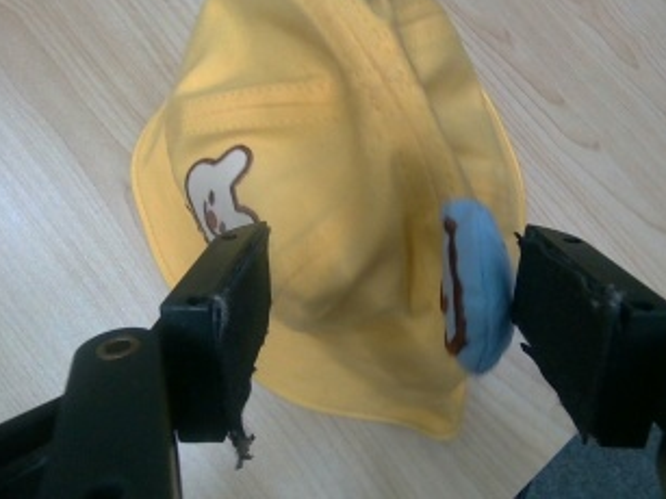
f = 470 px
If y coordinates were measured upward from the bottom edge of the photo, which of the yellow hat near [322, 131] or the blue ear near [476, 287] would have the larger y? Answer in JSON.
Answer: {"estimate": "the yellow hat"}
Which appears later when sweeping across the photo from right to left, the blue ear near [476, 287] or the yellow hat near [322, 131]? Answer in JSON.
Answer: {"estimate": "the yellow hat"}
Suppose a caption reads 'the yellow hat near [322, 131] appears on the right side of the blue ear near [476, 287]'. Is the caption in error? Answer in JSON.
Answer: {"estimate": "yes"}
If the two objects were slid sideways until they lined up along the camera's line of sight, which would be blocked from view, the blue ear near [476, 287] or the yellow hat near [322, 131]? Answer in JSON.
Answer: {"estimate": "the yellow hat"}
Compared with the blue ear near [476, 287], does the yellow hat near [322, 131] need the focus ring turned more toward infinity? Answer in JSON.
Answer: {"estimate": "yes"}
